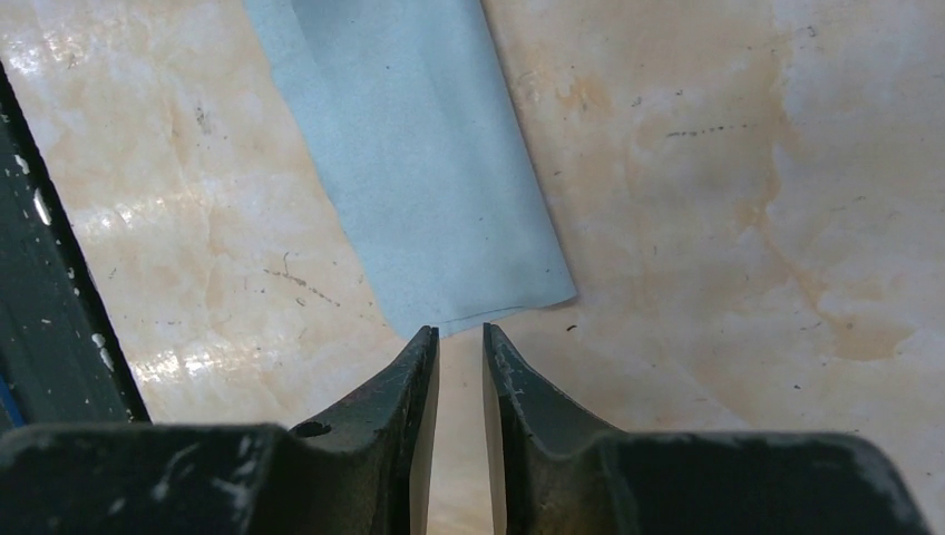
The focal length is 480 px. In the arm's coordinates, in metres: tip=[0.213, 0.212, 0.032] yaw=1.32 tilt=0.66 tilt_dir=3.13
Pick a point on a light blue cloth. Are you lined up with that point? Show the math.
Light blue cloth: at (388, 78)
Going straight down, the gripper lands at: (471, 315)
Gap right in the picture: about -0.027 m
Gap up in the picture: about 0.079 m
Picture right, in the arm's axes = (cos(yaw), sin(yaw)) = (cos(1.32), sin(1.32)) = (0.248, 0.969)
Picture up, in the arm's axes = (-sin(yaw), cos(yaw)) = (-0.969, 0.248)
Move = gap right * picture right + gap up * picture up = -0.027 * (0.248, 0.969) + 0.079 * (-0.969, 0.248) = (-0.083, -0.007) m
Goal = tip + move = (0.213, 0.212) + (-0.083, -0.007) = (0.130, 0.205) m
Length of the move = sqrt((-0.083)^2 + (-0.007)^2) = 0.083 m
Lined up (within 0.02 m)? 0.083 >= 0.02, so no
